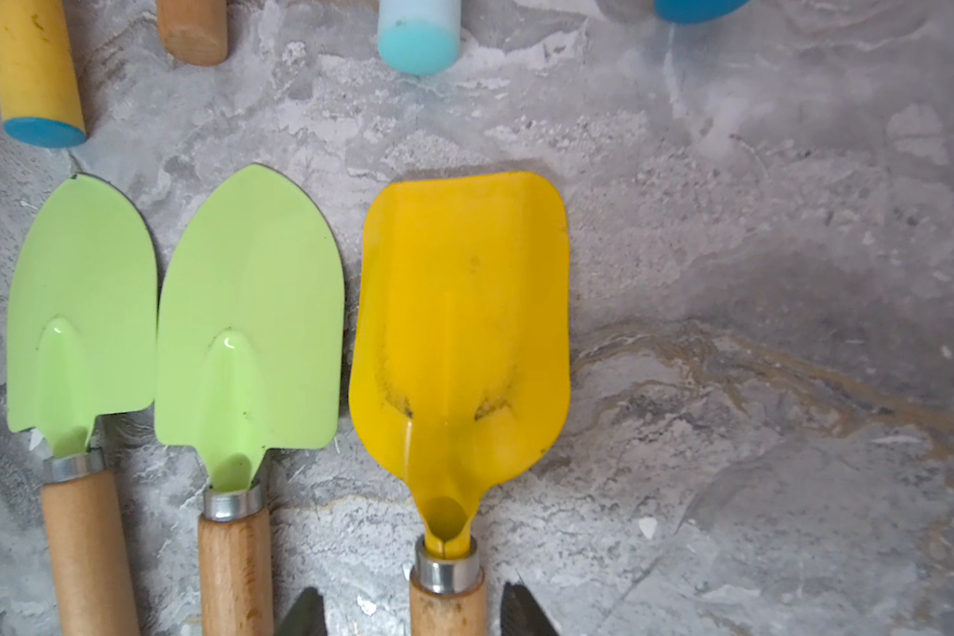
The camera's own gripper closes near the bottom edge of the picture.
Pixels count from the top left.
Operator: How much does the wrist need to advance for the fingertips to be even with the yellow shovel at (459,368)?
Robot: The approach-axis offset between the TCP and the yellow shovel at (459,368) is 0.048 m.
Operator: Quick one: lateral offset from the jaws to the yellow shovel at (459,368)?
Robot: The left/right gap between the gripper fingers and the yellow shovel at (459,368) measures 0.010 m right.
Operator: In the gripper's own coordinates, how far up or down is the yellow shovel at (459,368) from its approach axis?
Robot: The gripper's vertical error to the yellow shovel at (459,368), expressed in its own frame, is 0.030 m up.
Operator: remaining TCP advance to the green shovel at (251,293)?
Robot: The forward offset of the green shovel at (251,293) from the gripper's fingertips along the gripper's axis is 0.090 m.
